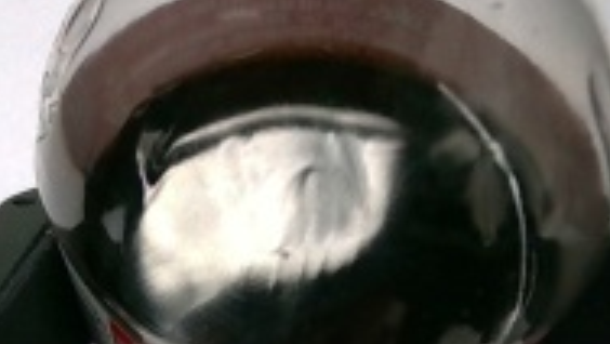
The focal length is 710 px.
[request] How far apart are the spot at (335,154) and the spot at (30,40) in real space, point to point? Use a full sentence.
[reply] The spot at (335,154) and the spot at (30,40) are 23.3 cm apart.
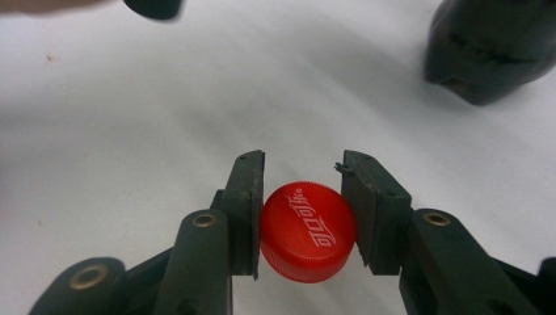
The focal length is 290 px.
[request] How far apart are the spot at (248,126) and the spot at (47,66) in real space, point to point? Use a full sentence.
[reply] The spot at (248,126) and the spot at (47,66) are 15.7 cm apart.
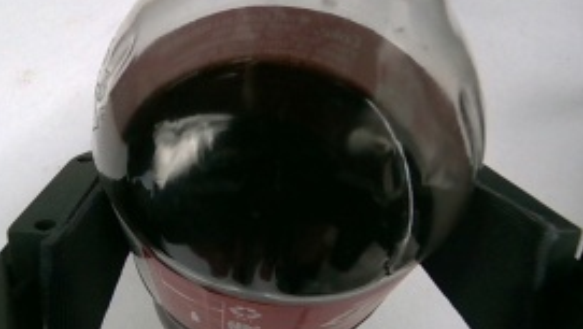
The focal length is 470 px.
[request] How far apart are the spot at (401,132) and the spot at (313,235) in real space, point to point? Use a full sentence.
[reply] The spot at (401,132) and the spot at (313,235) are 2.1 cm apart.
